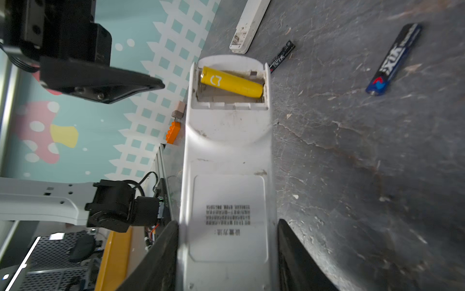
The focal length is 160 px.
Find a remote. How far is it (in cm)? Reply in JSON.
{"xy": [226, 141], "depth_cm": 9.9}
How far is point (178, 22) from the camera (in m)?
0.55
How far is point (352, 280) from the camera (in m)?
0.10
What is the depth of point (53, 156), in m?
0.54
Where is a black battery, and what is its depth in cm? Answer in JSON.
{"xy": [395, 60], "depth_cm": 10.5}
